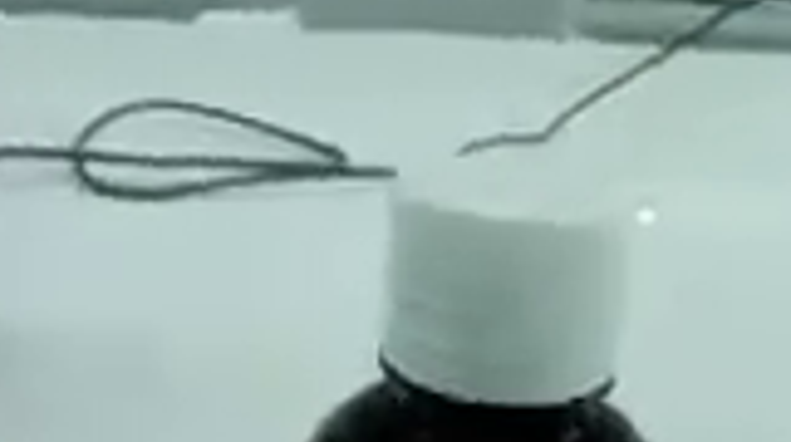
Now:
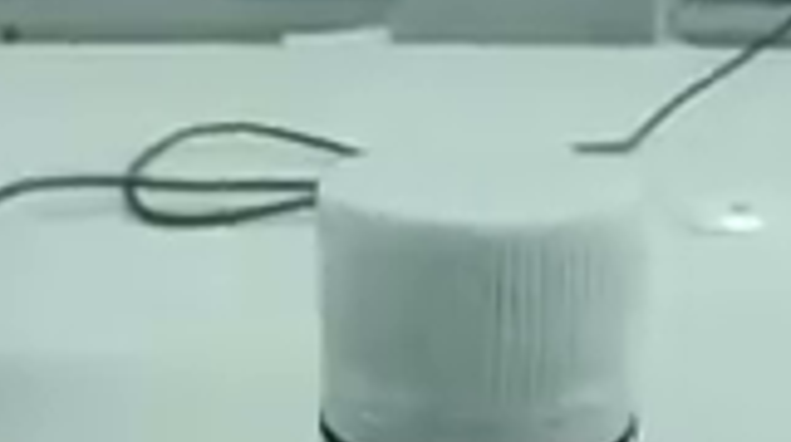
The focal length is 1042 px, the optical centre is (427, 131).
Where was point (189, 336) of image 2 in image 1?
[149, 304]
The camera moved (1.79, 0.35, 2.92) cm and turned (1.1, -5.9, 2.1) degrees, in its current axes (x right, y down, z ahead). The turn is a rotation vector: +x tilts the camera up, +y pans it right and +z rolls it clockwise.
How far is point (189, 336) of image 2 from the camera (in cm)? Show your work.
In image 1: (149, 304)
Lens distortion: too large to triangulate
Depth by eye ≈ 30.8 cm
